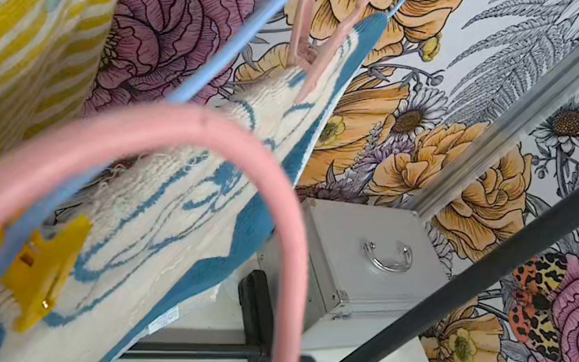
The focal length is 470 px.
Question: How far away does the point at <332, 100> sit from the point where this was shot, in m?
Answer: 0.31 meters

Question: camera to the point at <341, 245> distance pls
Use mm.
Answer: 703 millimeters

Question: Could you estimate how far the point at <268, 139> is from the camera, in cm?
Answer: 26 centimeters

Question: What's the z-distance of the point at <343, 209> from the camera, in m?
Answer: 0.75 meters

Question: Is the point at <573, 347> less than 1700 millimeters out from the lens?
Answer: Yes

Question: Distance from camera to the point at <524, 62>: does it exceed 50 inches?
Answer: No

